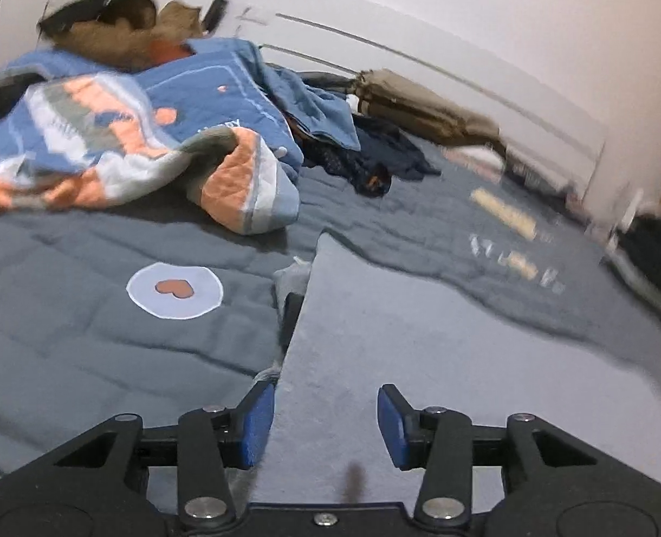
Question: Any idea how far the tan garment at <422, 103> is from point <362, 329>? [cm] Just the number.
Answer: 140.6

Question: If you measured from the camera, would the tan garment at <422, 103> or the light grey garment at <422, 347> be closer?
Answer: light grey garment

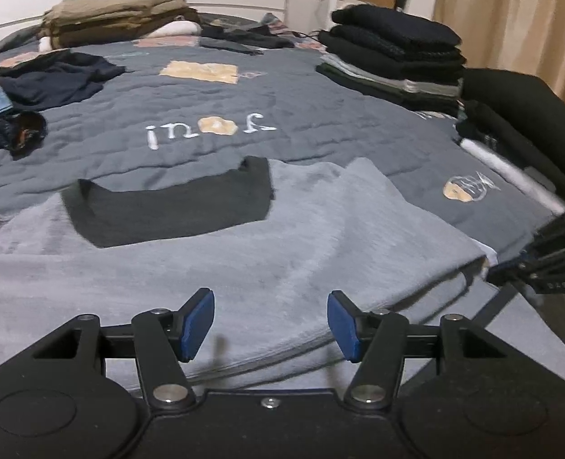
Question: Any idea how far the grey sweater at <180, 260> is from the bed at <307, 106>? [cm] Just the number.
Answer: 46.4

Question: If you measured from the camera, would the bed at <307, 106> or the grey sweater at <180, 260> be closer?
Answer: grey sweater

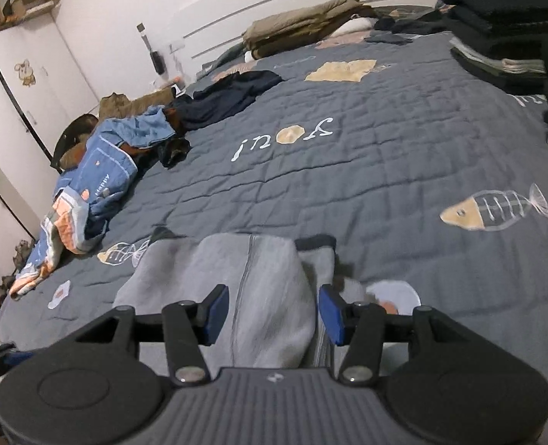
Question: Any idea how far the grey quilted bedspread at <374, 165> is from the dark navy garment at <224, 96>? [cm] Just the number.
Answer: 67.3

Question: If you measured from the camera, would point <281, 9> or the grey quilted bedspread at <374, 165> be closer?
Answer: grey quilted bedspread at <374, 165>

